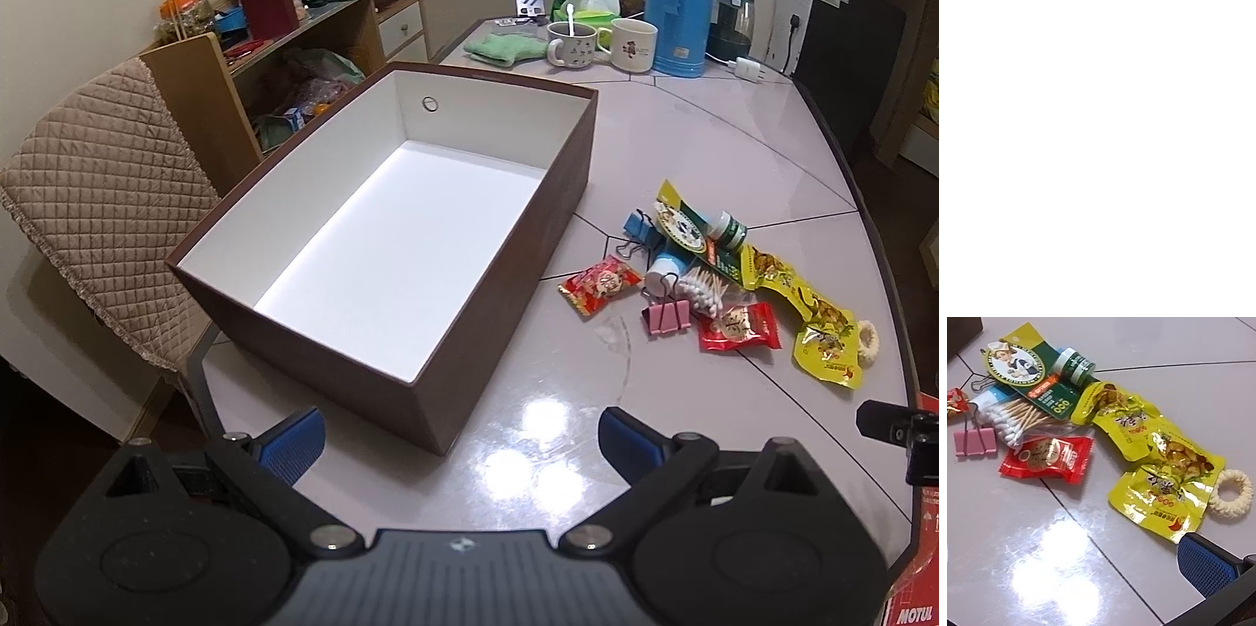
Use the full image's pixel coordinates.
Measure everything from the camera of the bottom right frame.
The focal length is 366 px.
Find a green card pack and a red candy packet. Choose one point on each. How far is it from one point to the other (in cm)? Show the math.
Green card pack: at (1033, 373), depth ≈ 37.3 cm
Red candy packet: at (1047, 458), depth ≈ 32.3 cm
Gap in the image plane ≈ 8.8 cm
Depth gap = 37.3 - 32.3 = 5.0 cm
Straight-line distance = √(gap in the image plane² + depth gap²) = √(8.8² + 5.0²) = 10.1 cm
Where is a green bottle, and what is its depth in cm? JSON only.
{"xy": [1074, 364], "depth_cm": 36.5}
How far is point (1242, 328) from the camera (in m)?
0.46
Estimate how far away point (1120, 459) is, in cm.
34.3
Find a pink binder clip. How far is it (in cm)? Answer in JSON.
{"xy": [975, 443], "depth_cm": 34.6}
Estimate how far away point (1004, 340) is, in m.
0.38
